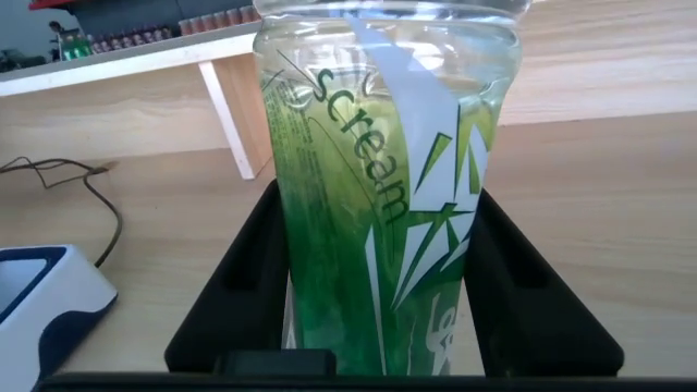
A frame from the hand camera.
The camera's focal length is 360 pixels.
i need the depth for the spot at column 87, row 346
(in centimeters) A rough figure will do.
Roughly 28 cm from the viewpoint.
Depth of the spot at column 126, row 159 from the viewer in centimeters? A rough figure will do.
Close to 59 cm.
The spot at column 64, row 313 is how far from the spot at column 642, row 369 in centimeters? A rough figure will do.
About 38 cm.
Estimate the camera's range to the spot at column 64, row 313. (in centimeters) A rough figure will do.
Maybe 27 cm.
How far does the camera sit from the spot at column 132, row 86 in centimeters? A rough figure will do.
It's about 51 cm away.
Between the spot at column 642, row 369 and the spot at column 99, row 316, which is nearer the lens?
The spot at column 642, row 369 is closer to the camera.
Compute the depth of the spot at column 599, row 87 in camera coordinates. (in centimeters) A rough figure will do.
Depth: 40 cm.
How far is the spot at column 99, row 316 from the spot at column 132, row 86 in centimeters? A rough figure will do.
About 35 cm, straight-line.
